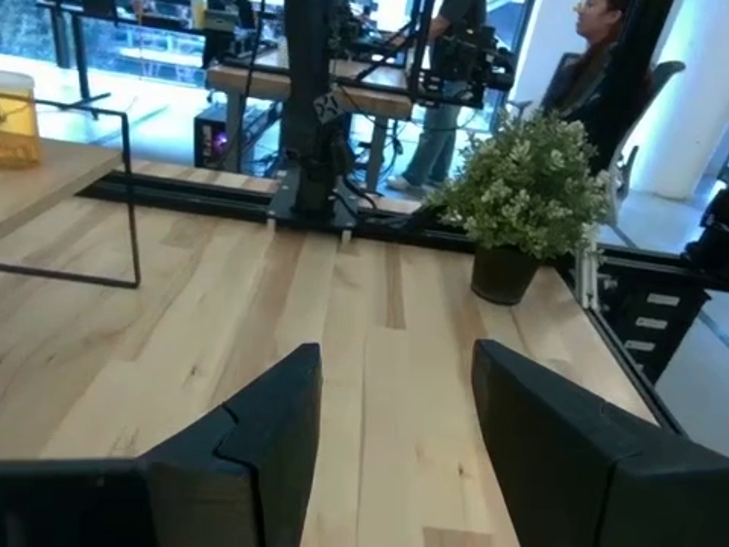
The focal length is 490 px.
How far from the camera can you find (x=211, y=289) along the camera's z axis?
53.4 cm

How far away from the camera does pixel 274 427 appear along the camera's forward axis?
0.221 ft

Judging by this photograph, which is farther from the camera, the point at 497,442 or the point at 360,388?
the point at 360,388

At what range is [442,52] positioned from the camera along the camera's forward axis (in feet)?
6.945

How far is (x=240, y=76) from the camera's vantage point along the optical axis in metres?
1.878

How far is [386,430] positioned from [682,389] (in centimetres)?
213.6

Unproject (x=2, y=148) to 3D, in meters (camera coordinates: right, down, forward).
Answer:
(-0.272, -0.094, 0.359)

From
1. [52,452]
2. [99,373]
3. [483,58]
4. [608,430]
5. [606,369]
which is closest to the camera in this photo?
[608,430]

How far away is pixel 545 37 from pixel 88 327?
4000 millimetres

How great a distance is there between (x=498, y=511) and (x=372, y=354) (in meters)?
0.182

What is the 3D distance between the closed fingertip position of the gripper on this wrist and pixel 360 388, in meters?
0.335

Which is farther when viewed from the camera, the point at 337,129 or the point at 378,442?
the point at 337,129

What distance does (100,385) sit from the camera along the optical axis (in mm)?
387

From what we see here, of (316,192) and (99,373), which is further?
(316,192)

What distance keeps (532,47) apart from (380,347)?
12.630 ft

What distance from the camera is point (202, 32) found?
135.36 inches

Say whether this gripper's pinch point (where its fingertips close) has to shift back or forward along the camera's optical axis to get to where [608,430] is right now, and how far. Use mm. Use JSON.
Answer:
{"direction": "back", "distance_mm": 44}

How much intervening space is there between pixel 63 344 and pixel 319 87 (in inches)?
15.80

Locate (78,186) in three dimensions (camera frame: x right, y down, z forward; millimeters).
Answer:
(-227, -69, 381)

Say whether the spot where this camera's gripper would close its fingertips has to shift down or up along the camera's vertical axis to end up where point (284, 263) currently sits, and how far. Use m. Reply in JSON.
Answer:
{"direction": "up", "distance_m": 0.032}

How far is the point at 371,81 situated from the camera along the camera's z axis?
2095 mm

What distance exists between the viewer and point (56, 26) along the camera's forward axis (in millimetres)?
3700

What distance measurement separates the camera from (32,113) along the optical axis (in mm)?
364

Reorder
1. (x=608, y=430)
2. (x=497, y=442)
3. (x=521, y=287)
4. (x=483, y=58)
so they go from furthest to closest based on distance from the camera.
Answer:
(x=483, y=58)
(x=521, y=287)
(x=497, y=442)
(x=608, y=430)

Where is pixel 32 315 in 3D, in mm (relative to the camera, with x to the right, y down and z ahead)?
(-311, 39, 448)

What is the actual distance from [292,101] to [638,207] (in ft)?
13.219

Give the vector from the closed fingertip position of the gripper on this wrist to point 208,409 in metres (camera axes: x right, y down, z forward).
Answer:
(-0.131, 0.088, 0.275)
